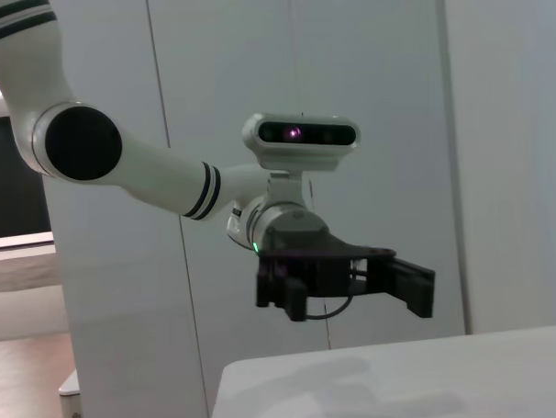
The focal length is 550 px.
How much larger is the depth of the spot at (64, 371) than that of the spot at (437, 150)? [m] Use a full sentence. The camera's distance to the spot at (64, 371) is greater than its distance to the spot at (437, 150) by 1.53 m.
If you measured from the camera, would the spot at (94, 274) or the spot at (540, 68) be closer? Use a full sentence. In the comparison between the spot at (94, 274) and the spot at (540, 68), the closer to the camera is the spot at (540, 68).
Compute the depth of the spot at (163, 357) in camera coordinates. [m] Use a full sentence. The spot at (163, 357) sits 1.65 m from the camera.
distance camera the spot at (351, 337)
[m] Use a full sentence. The z-distance from the camera to the spot at (351, 337) is 1.59 m.
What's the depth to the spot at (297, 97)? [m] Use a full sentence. Relative to the camera, the spot at (297, 97) sits at a depth of 1.51 m.
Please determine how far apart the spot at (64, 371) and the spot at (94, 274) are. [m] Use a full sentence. The straight-line distance between the spot at (64, 371) and the spot at (94, 274) is 1.67 m.
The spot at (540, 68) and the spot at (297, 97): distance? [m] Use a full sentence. The segment joining the spot at (540, 68) and the spot at (297, 97) has a length of 0.70 m.
